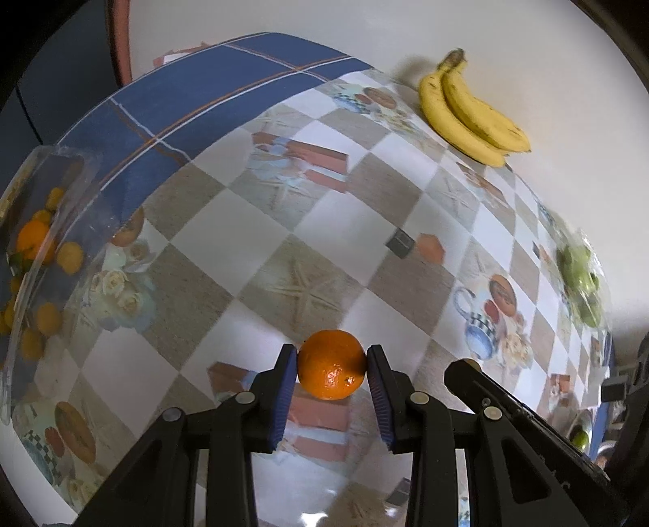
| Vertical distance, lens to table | 15.9cm |
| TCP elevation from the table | 2.8cm |
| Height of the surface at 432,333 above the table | 0.0cm |
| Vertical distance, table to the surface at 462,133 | 2.4cm |
